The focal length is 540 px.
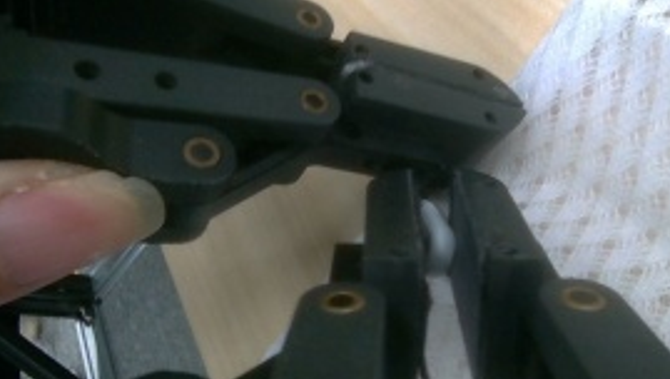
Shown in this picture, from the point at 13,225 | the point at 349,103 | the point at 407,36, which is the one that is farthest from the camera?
the point at 407,36

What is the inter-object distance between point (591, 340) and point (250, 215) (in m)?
0.120

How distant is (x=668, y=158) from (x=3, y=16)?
4.29 inches

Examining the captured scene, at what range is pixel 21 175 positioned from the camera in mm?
63

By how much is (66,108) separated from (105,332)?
139.6 centimetres

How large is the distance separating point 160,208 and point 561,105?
0.272ft

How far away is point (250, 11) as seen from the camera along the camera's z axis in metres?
0.082

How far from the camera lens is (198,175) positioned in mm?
69

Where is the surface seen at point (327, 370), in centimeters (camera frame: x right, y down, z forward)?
(-0.1, 2.0, 6.1)

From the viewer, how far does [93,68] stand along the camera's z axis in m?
0.070

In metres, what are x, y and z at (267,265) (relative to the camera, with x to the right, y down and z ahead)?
(-0.019, 0.022, 0.157)

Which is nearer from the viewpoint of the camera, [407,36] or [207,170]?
[207,170]

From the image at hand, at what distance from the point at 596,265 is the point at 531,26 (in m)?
0.062

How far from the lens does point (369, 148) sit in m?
0.089

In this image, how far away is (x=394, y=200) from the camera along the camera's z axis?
3.88 inches

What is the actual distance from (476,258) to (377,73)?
0.106 ft

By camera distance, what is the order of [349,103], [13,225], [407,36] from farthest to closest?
[407,36] → [349,103] → [13,225]

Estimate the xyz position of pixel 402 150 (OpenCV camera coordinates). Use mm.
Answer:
(12, -7, 92)

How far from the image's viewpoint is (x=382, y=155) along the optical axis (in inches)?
3.64

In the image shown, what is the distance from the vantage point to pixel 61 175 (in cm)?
6.4

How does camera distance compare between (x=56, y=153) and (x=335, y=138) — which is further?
(x=335, y=138)

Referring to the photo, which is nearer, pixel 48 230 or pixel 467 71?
pixel 48 230

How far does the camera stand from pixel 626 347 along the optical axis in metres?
0.061
